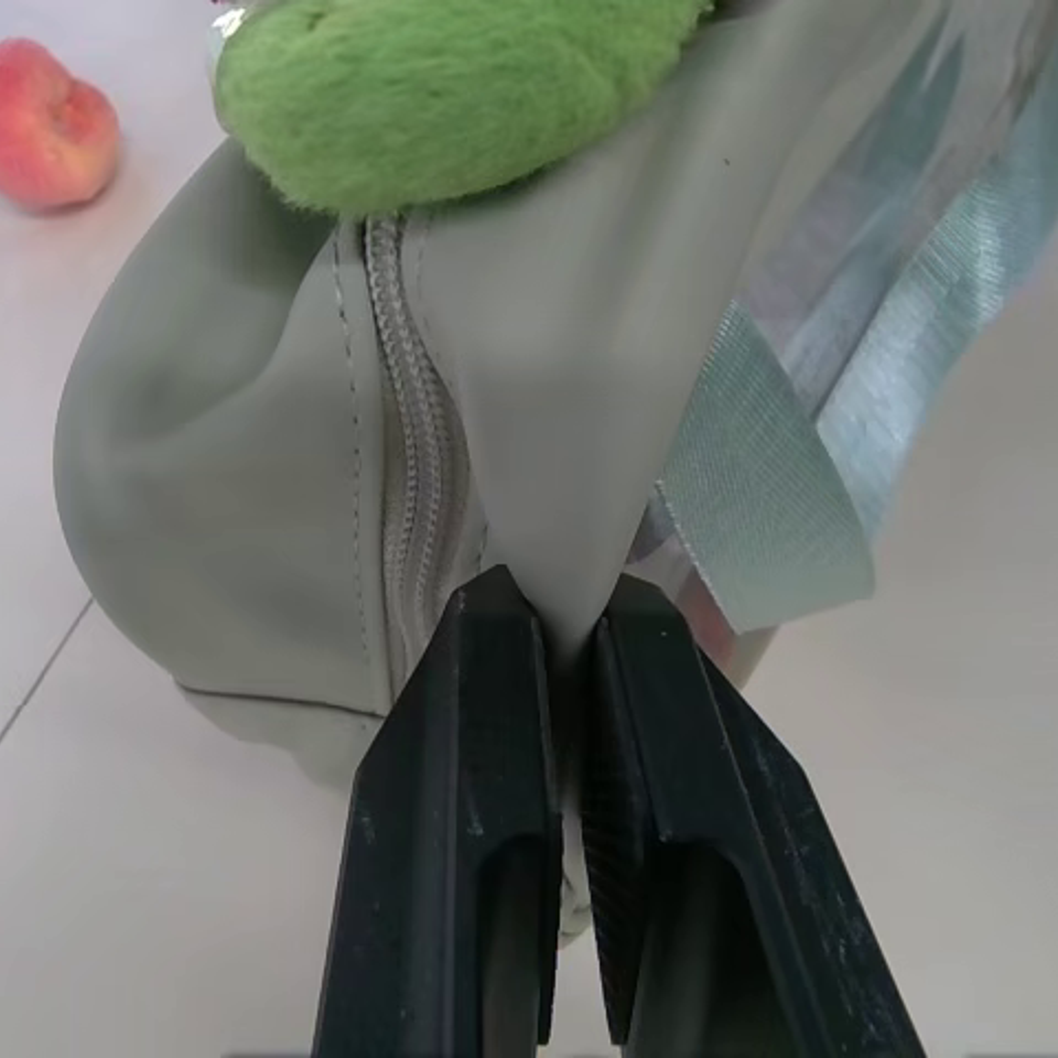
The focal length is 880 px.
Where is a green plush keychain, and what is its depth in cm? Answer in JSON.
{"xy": [371, 104], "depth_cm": 7.6}
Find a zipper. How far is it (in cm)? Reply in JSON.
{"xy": [426, 446], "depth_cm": 9.7}
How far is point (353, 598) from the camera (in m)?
0.116
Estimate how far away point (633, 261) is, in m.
0.083
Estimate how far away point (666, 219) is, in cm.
8.5
